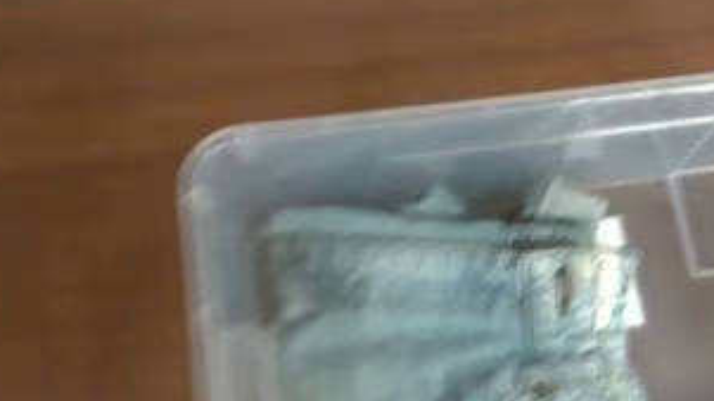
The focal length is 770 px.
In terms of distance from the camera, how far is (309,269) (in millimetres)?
446

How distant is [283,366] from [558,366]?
0.156m

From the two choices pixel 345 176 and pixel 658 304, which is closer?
pixel 345 176

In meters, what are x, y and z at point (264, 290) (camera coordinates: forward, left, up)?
(0.467, 0.056, -0.055)

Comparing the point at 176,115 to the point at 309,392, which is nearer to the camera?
the point at 309,392

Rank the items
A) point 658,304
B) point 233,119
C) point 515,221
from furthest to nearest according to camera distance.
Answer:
point 233,119
point 658,304
point 515,221

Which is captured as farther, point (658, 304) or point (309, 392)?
point (658, 304)

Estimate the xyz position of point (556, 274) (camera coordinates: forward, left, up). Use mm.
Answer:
(435, -112, -42)

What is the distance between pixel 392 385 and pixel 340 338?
39mm

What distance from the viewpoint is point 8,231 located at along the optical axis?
50.7 cm

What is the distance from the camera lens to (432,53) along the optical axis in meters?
0.546

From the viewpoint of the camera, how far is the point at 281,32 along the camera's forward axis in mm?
549

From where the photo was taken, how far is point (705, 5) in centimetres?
55.8

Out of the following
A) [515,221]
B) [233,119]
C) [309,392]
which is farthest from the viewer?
[233,119]

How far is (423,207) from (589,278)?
103mm

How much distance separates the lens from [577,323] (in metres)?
0.438

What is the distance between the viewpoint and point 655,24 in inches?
21.81

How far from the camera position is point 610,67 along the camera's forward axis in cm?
54.4

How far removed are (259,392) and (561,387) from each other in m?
0.170

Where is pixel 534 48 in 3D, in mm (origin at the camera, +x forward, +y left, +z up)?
(548, -126, 107)

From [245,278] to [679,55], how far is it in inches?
13.49

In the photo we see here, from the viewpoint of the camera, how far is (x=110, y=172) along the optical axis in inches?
20.46

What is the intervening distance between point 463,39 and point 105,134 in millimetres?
259
